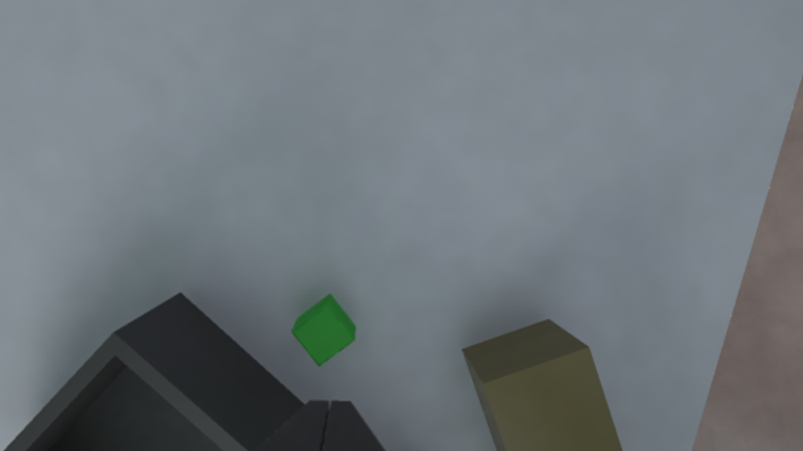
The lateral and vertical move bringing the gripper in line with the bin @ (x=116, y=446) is 135 millimetres to the left and 82 millimetres down.
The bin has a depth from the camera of 243 millimetres.
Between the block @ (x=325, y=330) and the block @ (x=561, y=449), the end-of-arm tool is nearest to the block @ (x=325, y=330).
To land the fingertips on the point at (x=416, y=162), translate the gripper 42 millimetres to the right, 85 millimetres up and 107 millimetres forward.
